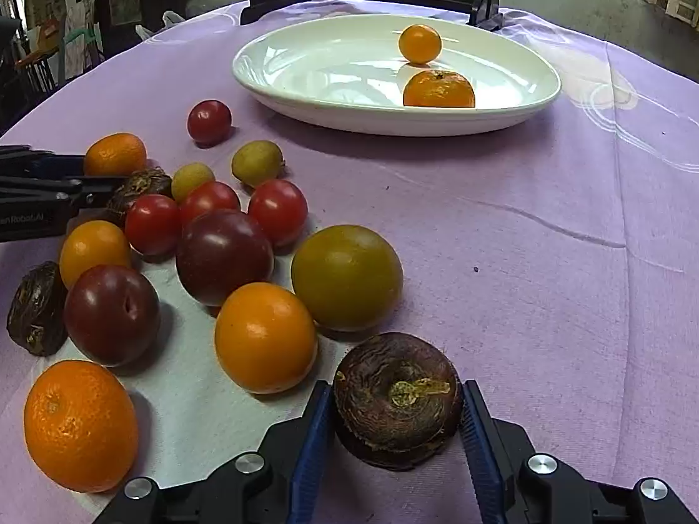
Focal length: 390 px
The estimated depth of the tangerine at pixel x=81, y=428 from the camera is 8.0 cm.
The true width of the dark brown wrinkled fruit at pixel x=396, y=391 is 3.6 cm.
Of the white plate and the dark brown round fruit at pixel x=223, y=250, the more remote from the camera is the white plate.
